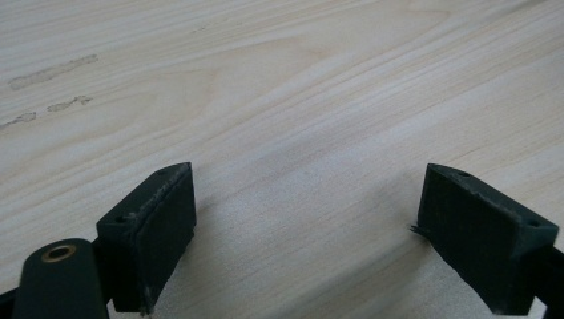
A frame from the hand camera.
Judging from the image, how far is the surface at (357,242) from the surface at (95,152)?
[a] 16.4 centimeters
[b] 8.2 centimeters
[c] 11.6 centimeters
c

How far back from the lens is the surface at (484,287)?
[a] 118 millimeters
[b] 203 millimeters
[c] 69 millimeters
c

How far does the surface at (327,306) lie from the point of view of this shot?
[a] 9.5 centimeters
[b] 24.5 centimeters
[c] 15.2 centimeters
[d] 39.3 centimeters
a

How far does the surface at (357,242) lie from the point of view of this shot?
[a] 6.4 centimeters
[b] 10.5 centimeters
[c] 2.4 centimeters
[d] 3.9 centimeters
b

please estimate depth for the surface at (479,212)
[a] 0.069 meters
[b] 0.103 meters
a

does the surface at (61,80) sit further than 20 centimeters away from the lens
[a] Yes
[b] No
b

